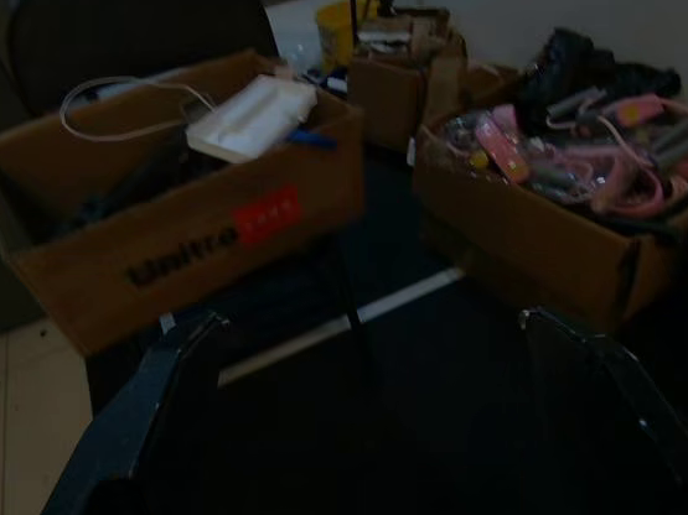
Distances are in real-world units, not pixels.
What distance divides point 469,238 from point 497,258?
71 mm

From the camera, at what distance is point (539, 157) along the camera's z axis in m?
0.922

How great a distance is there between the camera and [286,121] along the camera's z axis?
27.32 inches

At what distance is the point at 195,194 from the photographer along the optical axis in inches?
23.81

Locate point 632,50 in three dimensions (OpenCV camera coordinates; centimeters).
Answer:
(59.4, -42.7, 103.9)

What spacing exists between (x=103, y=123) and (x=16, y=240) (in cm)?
25.9

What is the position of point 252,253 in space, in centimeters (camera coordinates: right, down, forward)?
(-12.9, -0.6, 71.3)

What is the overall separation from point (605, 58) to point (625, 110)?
9.28 inches

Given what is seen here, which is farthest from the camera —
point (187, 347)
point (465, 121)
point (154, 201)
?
point (465, 121)

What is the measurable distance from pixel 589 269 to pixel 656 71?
1.545ft

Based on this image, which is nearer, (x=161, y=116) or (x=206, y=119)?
(x=206, y=119)

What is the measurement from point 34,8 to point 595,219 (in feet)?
3.122

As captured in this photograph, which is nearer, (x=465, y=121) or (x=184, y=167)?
(x=184, y=167)

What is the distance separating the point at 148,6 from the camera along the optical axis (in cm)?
81.4

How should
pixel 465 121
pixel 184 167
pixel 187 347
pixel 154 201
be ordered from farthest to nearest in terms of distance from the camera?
pixel 465 121
pixel 184 167
pixel 154 201
pixel 187 347

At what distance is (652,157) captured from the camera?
84.3 cm

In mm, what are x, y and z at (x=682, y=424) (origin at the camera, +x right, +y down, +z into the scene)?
(48, 24, 72)

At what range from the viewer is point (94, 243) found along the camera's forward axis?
22.33 inches

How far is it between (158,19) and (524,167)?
66.8 centimetres

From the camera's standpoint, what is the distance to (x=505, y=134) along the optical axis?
916mm

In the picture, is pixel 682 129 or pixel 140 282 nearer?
pixel 140 282

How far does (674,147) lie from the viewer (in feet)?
2.742

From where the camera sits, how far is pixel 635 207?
832mm
